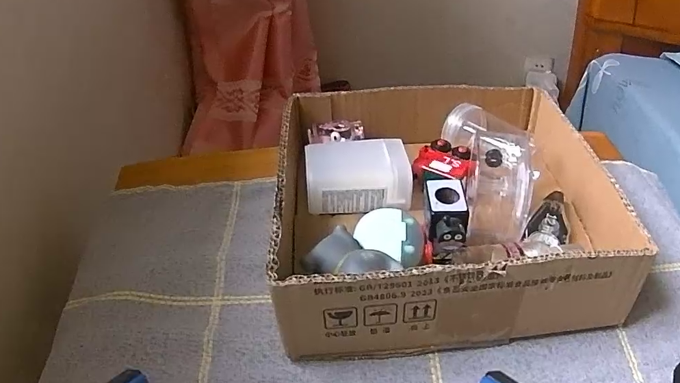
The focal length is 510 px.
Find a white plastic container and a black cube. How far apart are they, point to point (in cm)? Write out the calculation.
White plastic container: pixel (354, 175), depth ≈ 38.6 cm
Black cube: pixel (447, 205), depth ≈ 33.9 cm
Offset in the image plane ≈ 6.5 cm
Depth offset = 38.6 - 33.9 = 4.7 cm
Straight-line distance = √(offset in the image plane² + depth offset²) = √(6.5² + 4.7²) = 8.0 cm
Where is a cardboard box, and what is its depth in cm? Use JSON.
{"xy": [456, 322], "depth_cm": 31.0}
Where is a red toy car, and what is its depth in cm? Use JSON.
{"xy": [447, 157], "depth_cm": 42.1}
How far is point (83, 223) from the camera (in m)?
0.537
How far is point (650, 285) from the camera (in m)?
0.355
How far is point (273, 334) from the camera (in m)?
0.353
